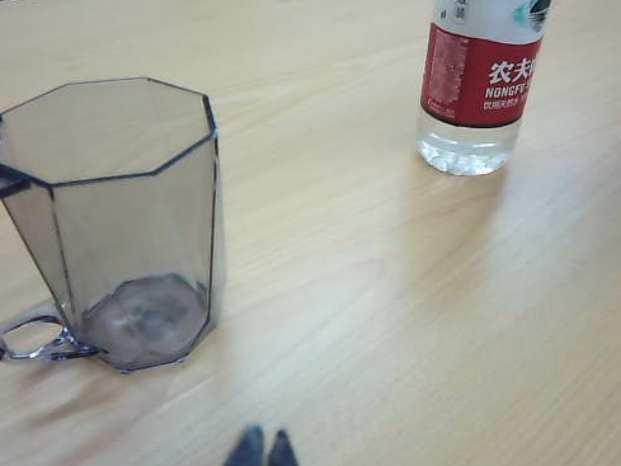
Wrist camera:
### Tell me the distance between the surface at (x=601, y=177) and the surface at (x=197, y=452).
0.298 m

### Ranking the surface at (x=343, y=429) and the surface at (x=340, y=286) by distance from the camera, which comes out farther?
the surface at (x=340, y=286)

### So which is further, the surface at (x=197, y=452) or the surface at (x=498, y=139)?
the surface at (x=498, y=139)

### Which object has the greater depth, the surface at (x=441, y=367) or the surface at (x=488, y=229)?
the surface at (x=488, y=229)

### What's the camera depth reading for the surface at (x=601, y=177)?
0.370 m

